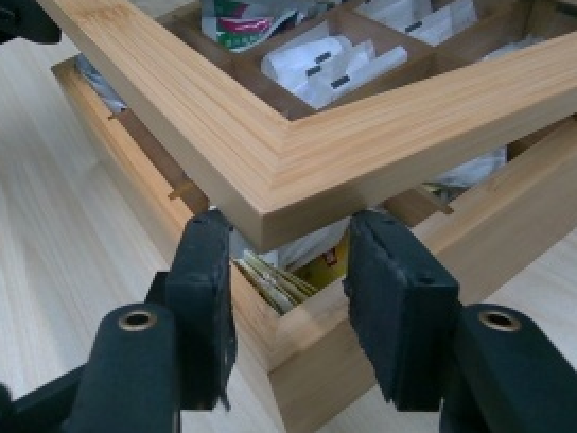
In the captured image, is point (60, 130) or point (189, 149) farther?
point (60, 130)

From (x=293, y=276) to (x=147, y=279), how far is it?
0.113m

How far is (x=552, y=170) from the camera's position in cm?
16.7

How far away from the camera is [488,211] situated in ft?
0.513

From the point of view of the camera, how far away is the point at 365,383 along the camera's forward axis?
18.5 centimetres

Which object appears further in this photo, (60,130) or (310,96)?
(60,130)

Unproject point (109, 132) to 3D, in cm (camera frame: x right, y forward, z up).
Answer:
(-8.4, 20.8, 3.9)

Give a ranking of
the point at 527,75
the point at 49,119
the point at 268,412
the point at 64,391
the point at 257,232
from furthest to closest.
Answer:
the point at 49,119, the point at 268,412, the point at 527,75, the point at 257,232, the point at 64,391

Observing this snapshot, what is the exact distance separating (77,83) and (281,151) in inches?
7.58

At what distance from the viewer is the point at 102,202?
285 millimetres

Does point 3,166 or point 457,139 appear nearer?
point 457,139

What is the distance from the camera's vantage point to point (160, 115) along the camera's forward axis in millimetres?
107

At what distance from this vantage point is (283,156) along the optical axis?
93 mm

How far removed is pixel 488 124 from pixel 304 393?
9.8 cm

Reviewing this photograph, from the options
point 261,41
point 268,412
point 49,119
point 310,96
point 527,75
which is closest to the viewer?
point 527,75

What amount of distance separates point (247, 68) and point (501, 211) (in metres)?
0.136

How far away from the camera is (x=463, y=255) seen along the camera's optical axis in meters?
0.164

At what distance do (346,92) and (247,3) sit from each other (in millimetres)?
107

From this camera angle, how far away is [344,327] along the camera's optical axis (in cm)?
13.8

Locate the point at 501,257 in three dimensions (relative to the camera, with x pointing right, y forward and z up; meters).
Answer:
(0.086, 0.194, -0.017)

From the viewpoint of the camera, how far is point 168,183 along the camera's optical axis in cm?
18.0

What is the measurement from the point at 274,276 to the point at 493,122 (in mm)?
84

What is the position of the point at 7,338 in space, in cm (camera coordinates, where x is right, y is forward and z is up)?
(-14.5, 22.6, -6.3)
